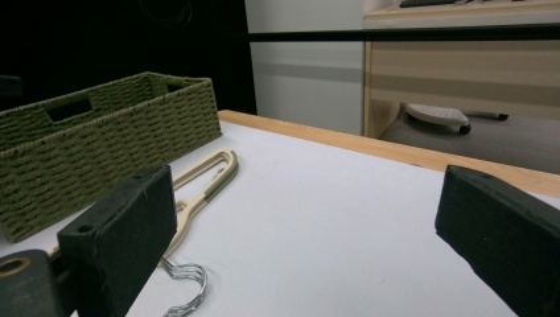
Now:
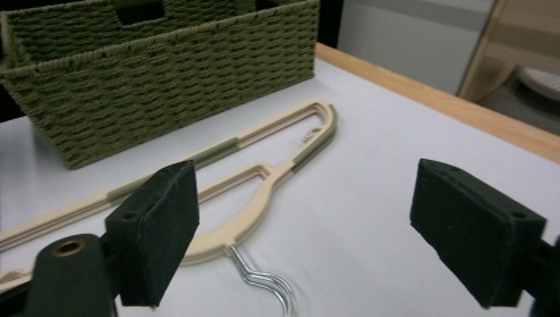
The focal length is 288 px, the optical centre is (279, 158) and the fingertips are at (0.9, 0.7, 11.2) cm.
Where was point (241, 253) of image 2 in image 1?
[169, 261]
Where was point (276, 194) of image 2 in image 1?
[194, 218]
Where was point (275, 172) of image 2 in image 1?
[191, 203]
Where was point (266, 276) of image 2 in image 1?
[188, 269]
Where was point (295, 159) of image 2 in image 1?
[206, 191]
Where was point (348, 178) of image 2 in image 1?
[246, 197]
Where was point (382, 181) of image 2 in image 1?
[271, 194]
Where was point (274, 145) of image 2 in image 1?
[191, 188]
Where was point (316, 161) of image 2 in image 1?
[223, 192]
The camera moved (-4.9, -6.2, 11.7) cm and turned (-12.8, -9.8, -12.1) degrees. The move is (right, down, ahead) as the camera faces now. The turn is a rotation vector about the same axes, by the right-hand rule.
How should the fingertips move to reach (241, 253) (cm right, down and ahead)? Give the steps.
In image 1: (169, 261)
Lens distortion: small
With the camera's turn undone = (169, 261) rotated by (12.8, 9.8, 12.1) degrees = (215, 172)
Parallax in y = 172 − 253 = -81 px
Pixels from centre = 172 − 158 = 14 px
Depth = (focal length × move down − pixels from centre × move ahead) / parallax = (288 × (-6.2) − 14 × 11.7) / (-81) = (-1785.6 − 163.8) / (-81) = -1949.4 / (-81) = 24.1 cm
Right of the camera = (x − centre x) × depth / focal length = (241 − 279) × 24.1 / 288 = -3.2 cm
Down from the camera = (y − centre y) × depth / focal length = (253 − 158) × 24.1 / 288 = 7.9 cm
From the fingertips = (right, down, depth) − fingertips = (-3.2, 7.9, 24.1) − (0.9, 0.7, 11.2) = (-4.1, 7.2, 12.9) cm
Is that point where the fingertips would close? no
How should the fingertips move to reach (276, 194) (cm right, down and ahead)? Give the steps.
In image 1: (194, 218)
Lens distortion: small
With the camera's turn undone = (194, 218) rotated by (12.8, 9.8, 12.1) degrees = (243, 139)
Parallax in y = 139 − 194 = -55 px
Pixels from centre = 139 − 158 = -19 px
Depth = (focal length × move down − pixels from centre × move ahead) / parallax = (288 × (-6.2) − (-19) × 11.7) / (-55) = (-1785.6 − (-222.3)) / (-55) = -1563.3 / (-55) = 28.4 cm
Right of the camera = (x − centre x) × depth / focal length = (276 − 279) × 28.4 / 288 = -0.3 cm
Down from the camera = (y − centre y) × depth / focal length = (194 − 158) × 28.4 / 288 = 3.5 cm
From the fingertips = (right, down, depth) − fingertips = (-0.3, 3.5, 28.4) − (0.9, 0.7, 11.2) = (-1.2, 2.8, 17.2) cm
Is that point where the fingertips would close? no
